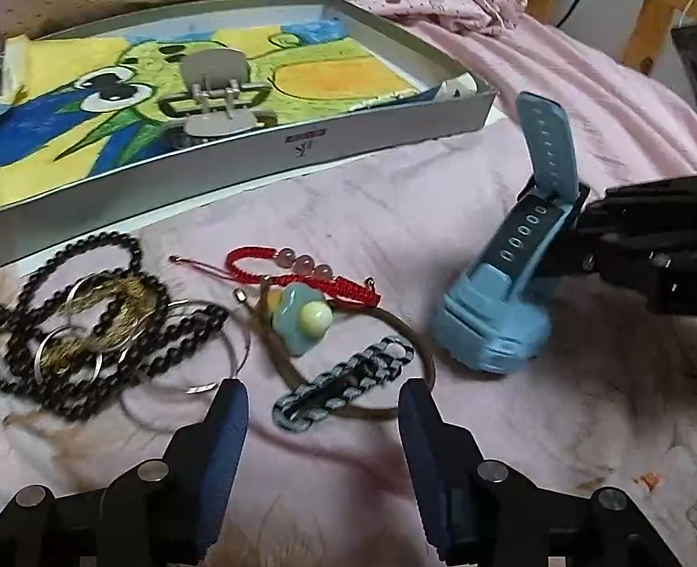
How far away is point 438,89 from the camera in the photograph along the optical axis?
23.2 cm

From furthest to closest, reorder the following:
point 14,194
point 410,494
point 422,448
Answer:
point 14,194 > point 410,494 > point 422,448

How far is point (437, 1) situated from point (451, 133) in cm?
27.0

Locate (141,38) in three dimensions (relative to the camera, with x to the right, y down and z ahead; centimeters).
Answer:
(-18.4, -22.4, 30.3)

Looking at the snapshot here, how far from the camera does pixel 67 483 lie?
9.7cm

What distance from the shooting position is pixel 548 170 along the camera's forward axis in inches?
5.46

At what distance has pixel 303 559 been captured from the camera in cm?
10.0

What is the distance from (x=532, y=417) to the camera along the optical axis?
14.5cm

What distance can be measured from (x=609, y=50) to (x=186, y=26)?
0.56 m

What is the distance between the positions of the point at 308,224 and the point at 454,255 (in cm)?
7.0

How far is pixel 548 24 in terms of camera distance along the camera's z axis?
51.1cm

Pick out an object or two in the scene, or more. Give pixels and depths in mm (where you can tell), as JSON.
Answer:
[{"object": "blue flower hair tie", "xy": [299, 317]}, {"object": "grey box", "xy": [206, 182], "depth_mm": 191}, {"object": "black-and-white patterned clip", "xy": [344, 382], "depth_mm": 139}, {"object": "red cord bracelet", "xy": [296, 272]}, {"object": "light-blue watch", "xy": [495, 315], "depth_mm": 142}]

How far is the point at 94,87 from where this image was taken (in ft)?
0.84

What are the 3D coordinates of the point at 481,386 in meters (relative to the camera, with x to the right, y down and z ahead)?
(0.051, 0.039, 0.152)

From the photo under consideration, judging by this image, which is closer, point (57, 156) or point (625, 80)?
point (57, 156)

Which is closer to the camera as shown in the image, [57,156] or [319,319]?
[319,319]

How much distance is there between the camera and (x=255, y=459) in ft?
0.39

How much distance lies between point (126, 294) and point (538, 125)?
0.16m
